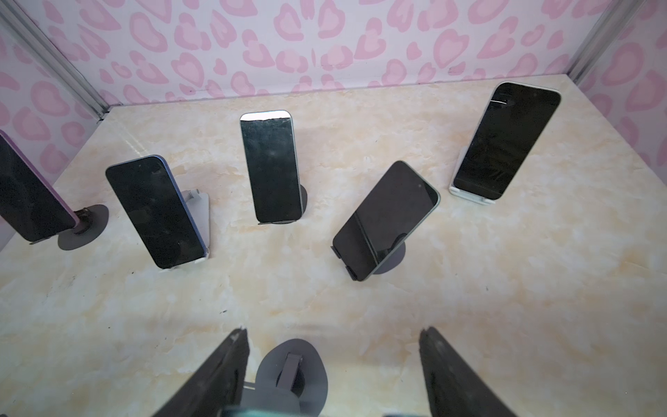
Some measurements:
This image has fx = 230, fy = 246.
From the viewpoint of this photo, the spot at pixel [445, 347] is 78 millimeters away.
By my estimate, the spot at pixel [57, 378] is 297 millimeters from the camera.
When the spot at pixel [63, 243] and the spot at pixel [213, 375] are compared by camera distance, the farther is the spot at pixel [63, 243].
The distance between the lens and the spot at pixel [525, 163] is 409 millimeters.
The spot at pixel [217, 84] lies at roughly 595 millimeters from the camera.
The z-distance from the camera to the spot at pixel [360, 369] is 276 millimeters.
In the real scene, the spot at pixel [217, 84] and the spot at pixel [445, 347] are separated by 701 millimeters, point to point.
